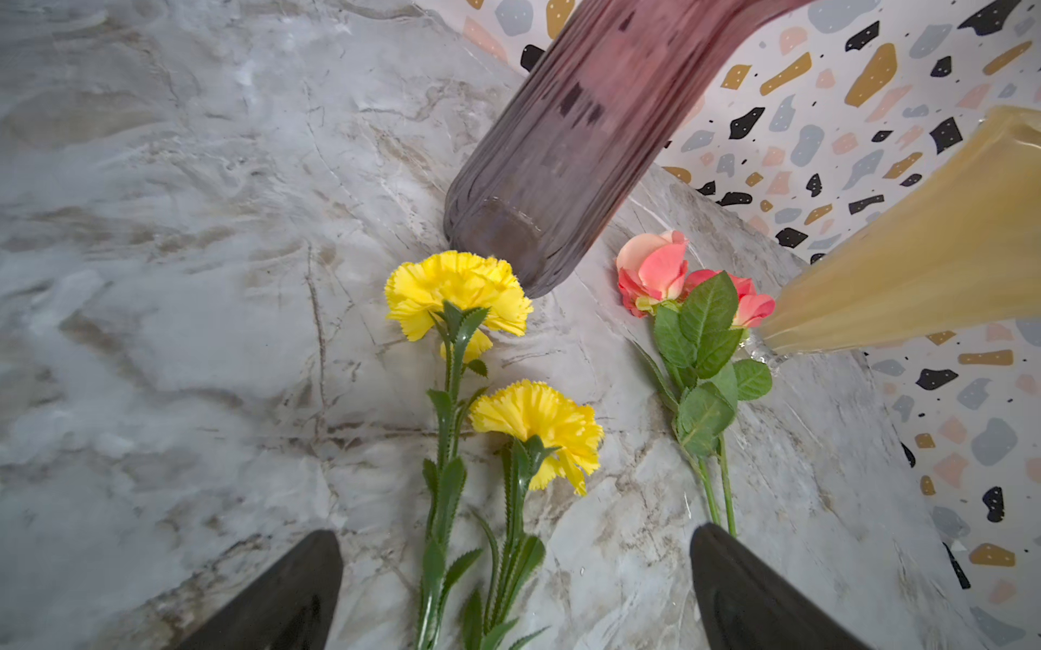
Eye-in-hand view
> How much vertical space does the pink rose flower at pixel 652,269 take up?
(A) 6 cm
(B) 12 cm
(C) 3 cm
A
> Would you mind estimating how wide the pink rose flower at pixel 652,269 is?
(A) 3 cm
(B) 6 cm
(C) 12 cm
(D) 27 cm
B
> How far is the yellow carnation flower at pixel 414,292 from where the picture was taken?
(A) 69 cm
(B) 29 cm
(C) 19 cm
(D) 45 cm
C
